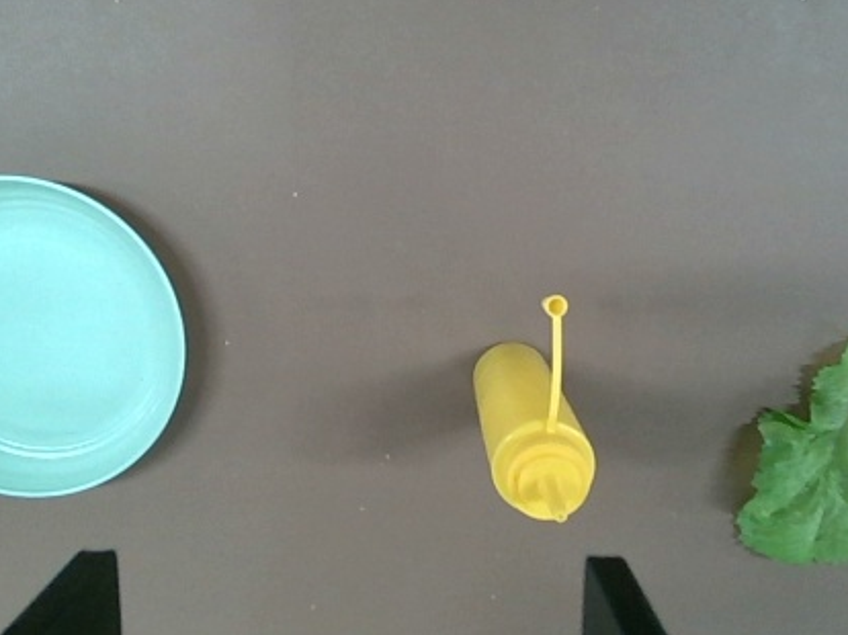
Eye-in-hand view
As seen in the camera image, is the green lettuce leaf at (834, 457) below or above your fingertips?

Above.

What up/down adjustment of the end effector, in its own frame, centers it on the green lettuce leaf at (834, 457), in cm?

8.9 down

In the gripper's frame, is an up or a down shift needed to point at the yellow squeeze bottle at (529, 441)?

down

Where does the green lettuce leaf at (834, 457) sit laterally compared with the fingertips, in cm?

28.4 right

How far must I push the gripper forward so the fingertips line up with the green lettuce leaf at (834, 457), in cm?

32.7

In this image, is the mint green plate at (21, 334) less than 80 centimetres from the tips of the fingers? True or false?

True.

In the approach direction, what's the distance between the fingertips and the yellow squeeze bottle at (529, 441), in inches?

7.5

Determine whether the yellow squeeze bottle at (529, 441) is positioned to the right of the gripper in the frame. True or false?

True.

